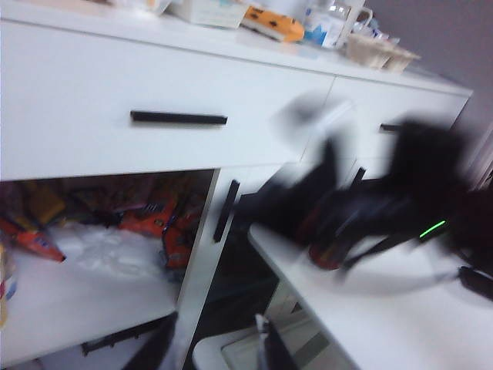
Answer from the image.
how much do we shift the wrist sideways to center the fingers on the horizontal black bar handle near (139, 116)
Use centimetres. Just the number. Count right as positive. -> -14.7
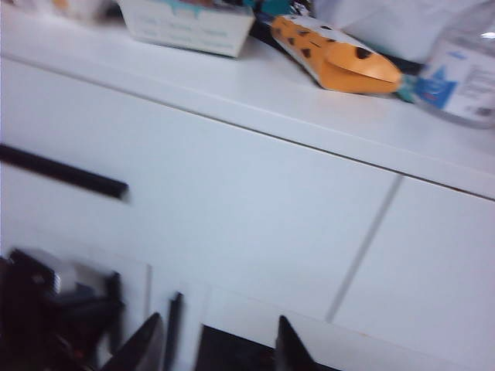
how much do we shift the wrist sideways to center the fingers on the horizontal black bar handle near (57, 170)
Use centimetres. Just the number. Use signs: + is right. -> -17.7
